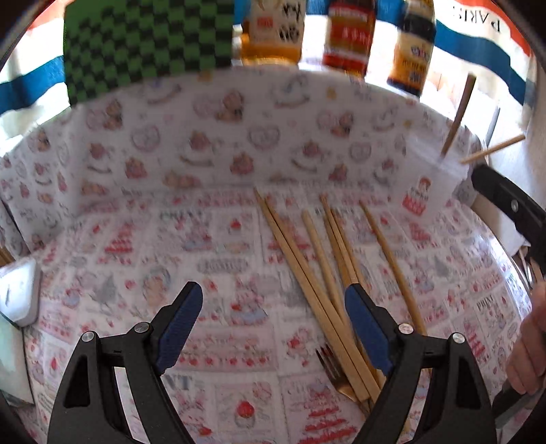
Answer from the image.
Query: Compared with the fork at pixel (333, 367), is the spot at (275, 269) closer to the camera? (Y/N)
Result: N
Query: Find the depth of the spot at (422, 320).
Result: 137 mm
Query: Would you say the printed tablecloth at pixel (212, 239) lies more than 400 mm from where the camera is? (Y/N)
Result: N
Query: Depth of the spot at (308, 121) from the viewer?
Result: 212 mm
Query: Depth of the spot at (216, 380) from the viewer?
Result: 108 mm
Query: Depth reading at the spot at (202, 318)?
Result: 139 mm
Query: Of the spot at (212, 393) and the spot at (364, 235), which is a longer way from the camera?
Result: the spot at (364, 235)
